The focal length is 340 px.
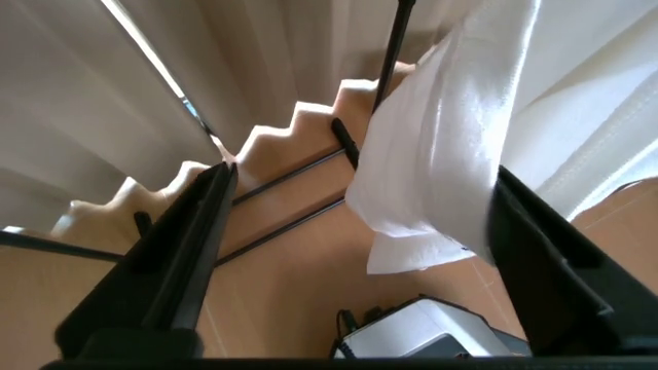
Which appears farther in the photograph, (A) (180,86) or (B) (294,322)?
(B) (294,322)

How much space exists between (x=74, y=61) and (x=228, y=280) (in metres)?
0.72

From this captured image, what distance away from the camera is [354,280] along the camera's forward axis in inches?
41.50

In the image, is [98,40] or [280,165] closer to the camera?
[98,40]

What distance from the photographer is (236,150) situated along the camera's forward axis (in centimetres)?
114.7

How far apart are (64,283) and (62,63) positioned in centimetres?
81.4

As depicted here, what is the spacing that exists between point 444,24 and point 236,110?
707mm

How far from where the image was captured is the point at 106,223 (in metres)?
1.11

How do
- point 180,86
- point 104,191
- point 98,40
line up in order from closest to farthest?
point 98,40 < point 180,86 < point 104,191

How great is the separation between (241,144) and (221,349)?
0.66 meters

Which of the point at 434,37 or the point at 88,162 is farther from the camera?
the point at 434,37

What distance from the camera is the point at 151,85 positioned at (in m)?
0.73

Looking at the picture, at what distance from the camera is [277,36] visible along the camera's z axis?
793 mm

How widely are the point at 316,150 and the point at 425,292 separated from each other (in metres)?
0.59

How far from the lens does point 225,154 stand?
1.16 m

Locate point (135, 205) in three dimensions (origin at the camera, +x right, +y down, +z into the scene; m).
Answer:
(-0.645, 0.081, 1.127)

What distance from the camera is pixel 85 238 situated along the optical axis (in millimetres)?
1096

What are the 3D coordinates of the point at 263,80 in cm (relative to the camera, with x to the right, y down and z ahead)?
(-17.0, -27.8, 92.2)

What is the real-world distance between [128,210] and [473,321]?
110.8 cm

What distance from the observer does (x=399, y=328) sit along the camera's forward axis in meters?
0.82

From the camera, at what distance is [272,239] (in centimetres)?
109.9

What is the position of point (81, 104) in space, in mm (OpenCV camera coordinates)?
(-502, -158, 683)

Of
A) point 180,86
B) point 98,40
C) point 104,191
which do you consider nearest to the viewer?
point 98,40
